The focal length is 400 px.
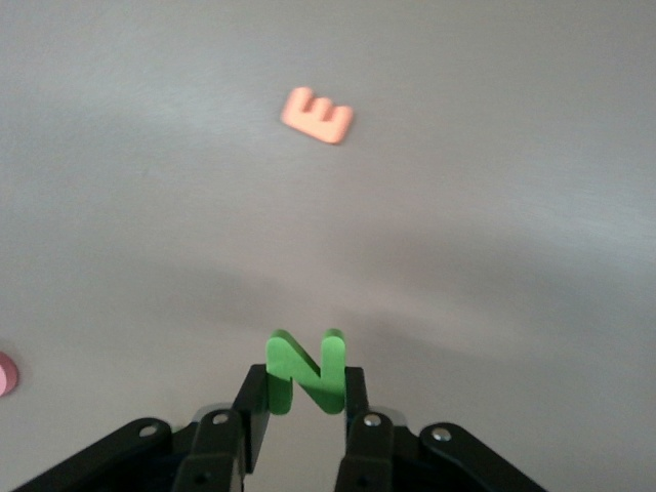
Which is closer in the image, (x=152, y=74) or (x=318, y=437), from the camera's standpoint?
(x=152, y=74)

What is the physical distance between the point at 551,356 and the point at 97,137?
277 mm

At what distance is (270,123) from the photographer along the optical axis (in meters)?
0.208

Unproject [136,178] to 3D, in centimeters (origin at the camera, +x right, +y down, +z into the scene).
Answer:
(-10.7, -4.0, 21.8)

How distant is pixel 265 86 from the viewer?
0.206 m

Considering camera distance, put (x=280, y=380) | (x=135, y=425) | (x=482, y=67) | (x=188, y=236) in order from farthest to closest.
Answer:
1. (x=188, y=236)
2. (x=482, y=67)
3. (x=280, y=380)
4. (x=135, y=425)

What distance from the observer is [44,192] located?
0.733ft

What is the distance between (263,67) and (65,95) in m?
0.111

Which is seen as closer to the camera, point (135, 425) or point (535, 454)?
point (135, 425)

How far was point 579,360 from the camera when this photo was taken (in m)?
0.217

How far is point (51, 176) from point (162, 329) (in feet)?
0.348

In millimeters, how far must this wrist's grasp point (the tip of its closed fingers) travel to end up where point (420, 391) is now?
89

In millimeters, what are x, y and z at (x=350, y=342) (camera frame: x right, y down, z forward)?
(11, 52, 224)

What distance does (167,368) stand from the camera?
0.772 feet

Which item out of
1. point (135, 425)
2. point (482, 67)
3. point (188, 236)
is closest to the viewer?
point (135, 425)

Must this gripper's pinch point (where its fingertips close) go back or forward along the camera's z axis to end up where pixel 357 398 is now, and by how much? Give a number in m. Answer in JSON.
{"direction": "back", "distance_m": 0.031}

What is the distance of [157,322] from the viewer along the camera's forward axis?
23.1 centimetres

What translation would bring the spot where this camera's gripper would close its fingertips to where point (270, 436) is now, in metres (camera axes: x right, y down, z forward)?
(-0.026, 0.049, 0.073)

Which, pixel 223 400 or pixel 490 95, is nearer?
pixel 490 95

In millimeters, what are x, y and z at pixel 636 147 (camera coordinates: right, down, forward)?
(153, -52, 198)

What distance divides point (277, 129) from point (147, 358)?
15.4cm

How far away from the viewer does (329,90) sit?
0.203 metres

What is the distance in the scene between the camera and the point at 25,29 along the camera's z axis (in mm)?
210

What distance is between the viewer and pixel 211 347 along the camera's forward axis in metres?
0.231

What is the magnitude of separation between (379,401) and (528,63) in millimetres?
196

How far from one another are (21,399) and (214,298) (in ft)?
0.473

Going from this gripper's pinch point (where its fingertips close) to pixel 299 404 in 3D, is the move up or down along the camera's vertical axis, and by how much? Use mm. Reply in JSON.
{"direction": "down", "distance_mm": 28}
